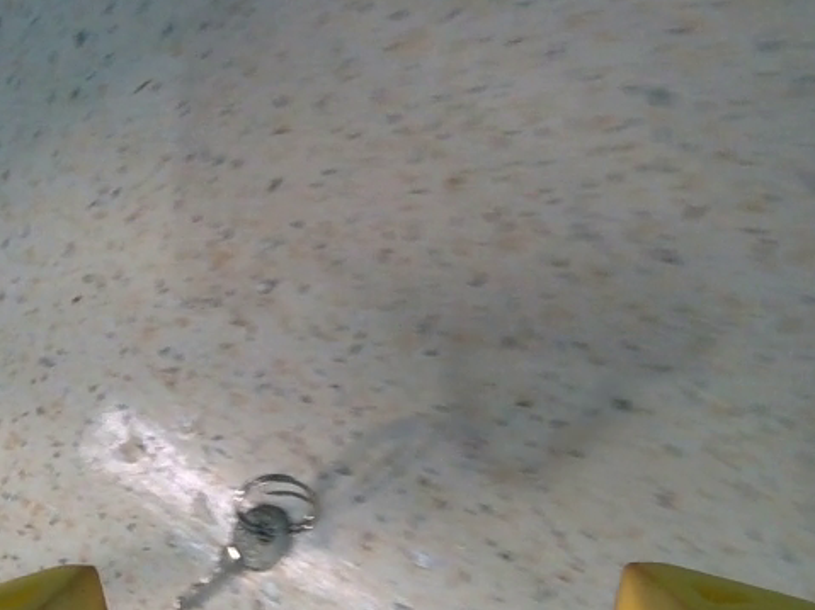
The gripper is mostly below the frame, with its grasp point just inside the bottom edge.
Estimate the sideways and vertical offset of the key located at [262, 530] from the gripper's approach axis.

2.5 centimeters left; 4.9 centimeters down

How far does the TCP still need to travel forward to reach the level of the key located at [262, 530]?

6.9 centimeters

